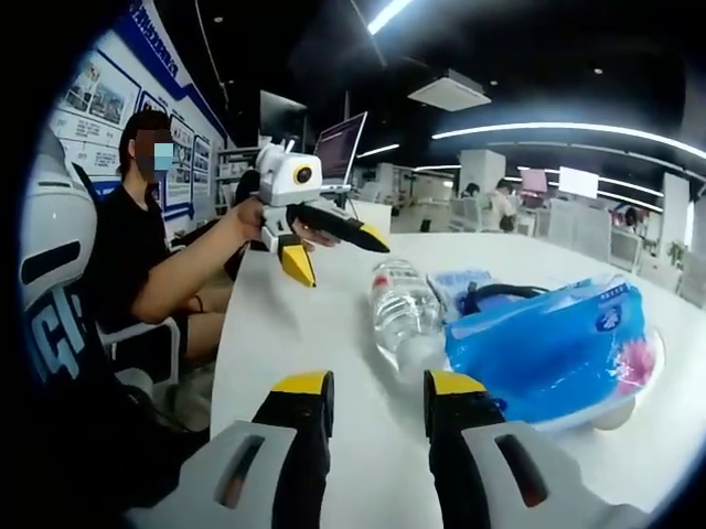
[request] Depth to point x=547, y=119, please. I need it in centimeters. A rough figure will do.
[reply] That's 255 centimeters.
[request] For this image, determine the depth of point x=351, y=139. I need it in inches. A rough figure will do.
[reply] It's 25 inches away.
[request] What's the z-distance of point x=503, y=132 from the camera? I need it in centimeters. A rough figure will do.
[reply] It's 375 centimeters away.
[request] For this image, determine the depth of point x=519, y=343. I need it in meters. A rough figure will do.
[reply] Close to 0.10 meters.
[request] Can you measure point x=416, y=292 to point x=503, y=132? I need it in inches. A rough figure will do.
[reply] Roughly 206 inches in a straight line.
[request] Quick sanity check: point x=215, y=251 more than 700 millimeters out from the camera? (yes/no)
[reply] No
